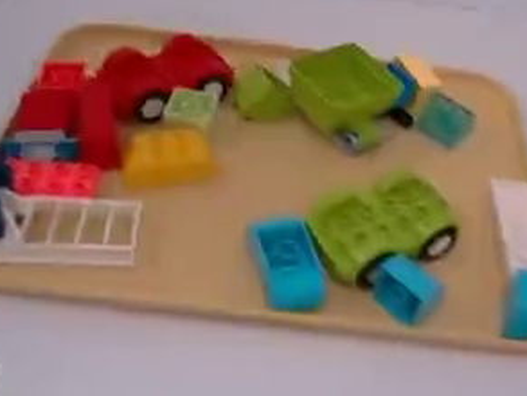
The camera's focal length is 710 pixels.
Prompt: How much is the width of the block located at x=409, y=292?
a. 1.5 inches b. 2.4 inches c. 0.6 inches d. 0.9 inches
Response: a. 1.5 inches

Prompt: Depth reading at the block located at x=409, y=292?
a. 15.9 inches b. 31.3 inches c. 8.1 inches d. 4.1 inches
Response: a. 15.9 inches

